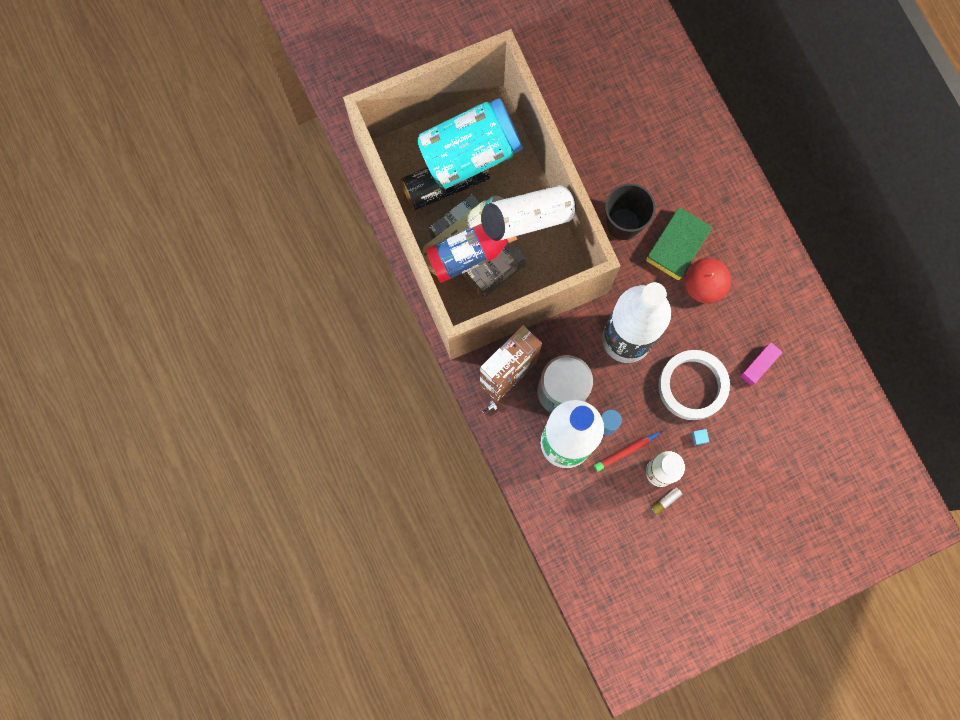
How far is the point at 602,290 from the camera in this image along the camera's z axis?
6.111 ft

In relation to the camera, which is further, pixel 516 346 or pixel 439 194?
pixel 439 194

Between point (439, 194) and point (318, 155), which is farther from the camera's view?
point (318, 155)

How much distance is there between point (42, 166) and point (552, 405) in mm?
1555

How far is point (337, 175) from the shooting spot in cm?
279.6

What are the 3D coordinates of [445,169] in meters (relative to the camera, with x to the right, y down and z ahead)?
(-0.049, -0.273, 1.800)

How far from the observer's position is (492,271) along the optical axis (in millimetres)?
1856

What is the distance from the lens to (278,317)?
8.993 feet

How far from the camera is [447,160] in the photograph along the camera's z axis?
1.794 meters

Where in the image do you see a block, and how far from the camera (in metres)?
(761, 364), 1.860 metres

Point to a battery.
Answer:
(666,501)

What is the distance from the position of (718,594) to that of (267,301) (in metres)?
1.313

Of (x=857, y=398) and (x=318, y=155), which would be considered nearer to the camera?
(x=857, y=398)

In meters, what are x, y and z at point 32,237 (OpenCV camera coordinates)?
(-0.988, -0.271, 2.772)

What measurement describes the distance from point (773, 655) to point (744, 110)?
1.121 metres

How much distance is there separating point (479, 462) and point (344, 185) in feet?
2.250

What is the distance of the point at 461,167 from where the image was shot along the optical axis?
5.914 ft

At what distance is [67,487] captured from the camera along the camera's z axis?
267.8 centimetres

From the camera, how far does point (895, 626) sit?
103.51 inches
